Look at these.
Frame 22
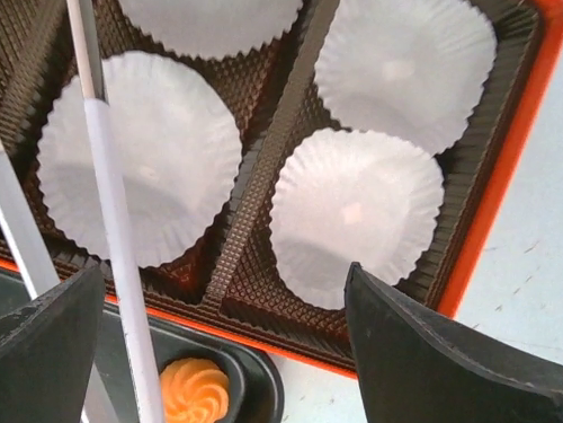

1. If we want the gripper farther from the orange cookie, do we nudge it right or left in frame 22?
right
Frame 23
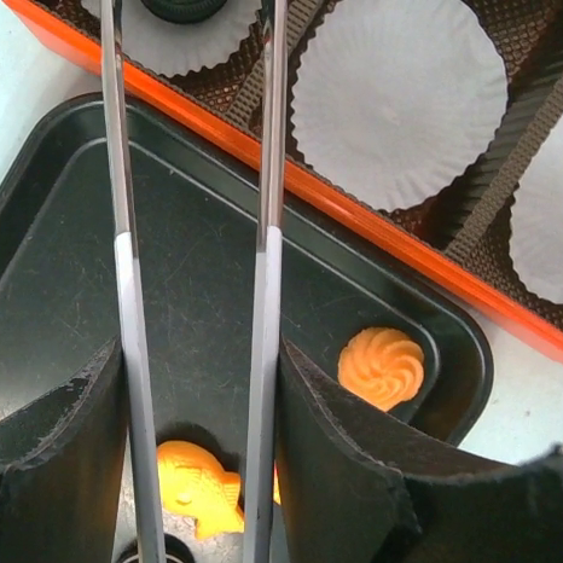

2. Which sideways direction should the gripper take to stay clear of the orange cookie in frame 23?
left
